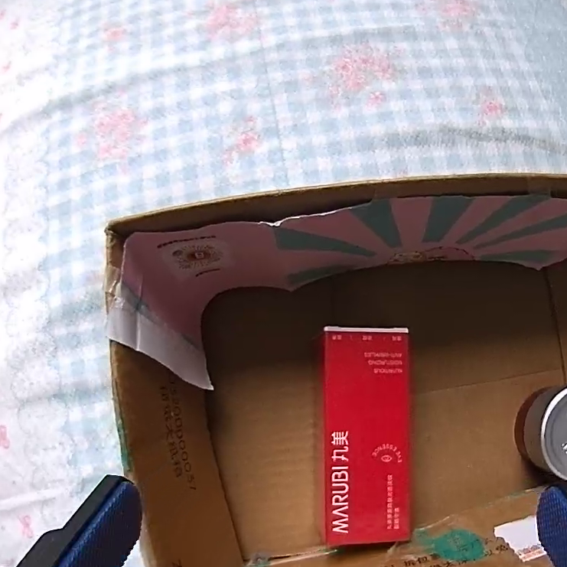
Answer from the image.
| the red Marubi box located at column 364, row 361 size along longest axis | 10.3 cm |
